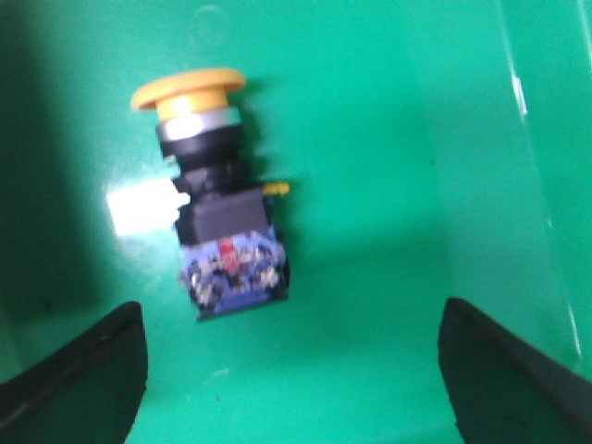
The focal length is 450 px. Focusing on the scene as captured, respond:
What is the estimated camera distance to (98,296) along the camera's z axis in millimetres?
183

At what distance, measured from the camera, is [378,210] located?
0.186m

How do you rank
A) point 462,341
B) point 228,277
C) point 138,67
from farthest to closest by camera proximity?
point 138,67
point 228,277
point 462,341

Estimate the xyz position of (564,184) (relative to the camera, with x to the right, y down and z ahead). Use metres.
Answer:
(0.104, -0.010, 0.177)

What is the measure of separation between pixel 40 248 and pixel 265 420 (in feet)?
0.374

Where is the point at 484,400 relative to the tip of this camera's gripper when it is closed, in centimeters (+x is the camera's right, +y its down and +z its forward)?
(3.6, 0.6, -2.4)

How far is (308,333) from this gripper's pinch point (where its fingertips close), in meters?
0.074

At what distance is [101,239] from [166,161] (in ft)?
0.132

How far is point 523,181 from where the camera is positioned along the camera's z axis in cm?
18.8

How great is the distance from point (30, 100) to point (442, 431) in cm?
21.0

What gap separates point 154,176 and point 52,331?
7.3cm

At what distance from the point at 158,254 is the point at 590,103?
0.167 m

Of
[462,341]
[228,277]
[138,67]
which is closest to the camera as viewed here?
[462,341]

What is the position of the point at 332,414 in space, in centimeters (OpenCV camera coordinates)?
(1.6, 8.4, 19.0)

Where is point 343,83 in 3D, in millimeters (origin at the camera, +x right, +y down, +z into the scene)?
(20, -51, 183)

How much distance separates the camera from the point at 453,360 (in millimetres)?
107

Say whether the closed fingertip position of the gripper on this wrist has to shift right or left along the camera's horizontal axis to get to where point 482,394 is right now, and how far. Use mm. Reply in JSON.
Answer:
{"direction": "right", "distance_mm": 36}

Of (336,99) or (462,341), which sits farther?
(336,99)

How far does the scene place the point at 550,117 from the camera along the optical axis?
17.4 cm

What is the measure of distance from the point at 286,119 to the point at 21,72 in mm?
102

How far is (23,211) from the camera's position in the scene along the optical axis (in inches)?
7.03

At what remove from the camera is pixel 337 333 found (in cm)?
18.8

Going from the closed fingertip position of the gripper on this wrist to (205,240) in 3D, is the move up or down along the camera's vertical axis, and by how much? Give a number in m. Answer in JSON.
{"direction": "up", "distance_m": 0.022}

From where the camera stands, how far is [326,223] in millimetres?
186

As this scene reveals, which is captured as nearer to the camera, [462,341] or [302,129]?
[462,341]

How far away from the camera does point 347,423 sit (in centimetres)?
19.1
